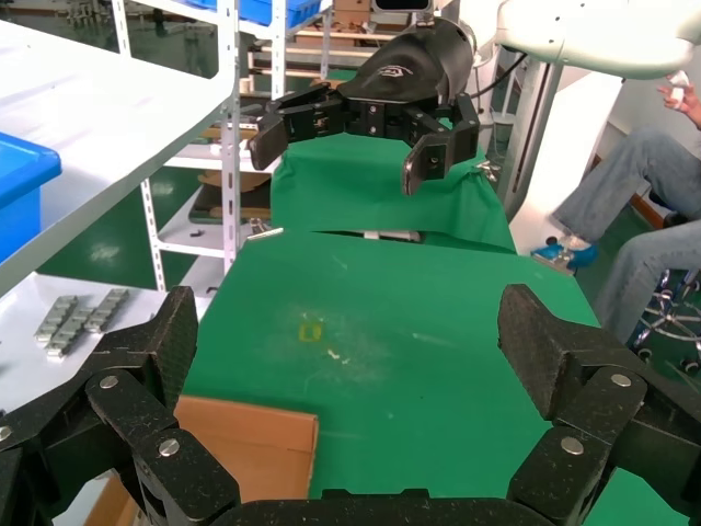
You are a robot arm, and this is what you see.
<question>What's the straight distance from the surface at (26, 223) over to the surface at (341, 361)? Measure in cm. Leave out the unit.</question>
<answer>43</answer>
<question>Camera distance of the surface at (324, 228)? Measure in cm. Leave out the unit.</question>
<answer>145</answer>
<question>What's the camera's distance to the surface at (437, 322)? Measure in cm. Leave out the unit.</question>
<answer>74</answer>
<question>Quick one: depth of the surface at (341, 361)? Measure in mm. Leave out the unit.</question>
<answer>652</answer>
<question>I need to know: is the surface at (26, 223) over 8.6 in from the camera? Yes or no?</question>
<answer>Yes.</answer>
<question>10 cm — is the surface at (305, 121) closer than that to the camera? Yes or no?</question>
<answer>No.</answer>
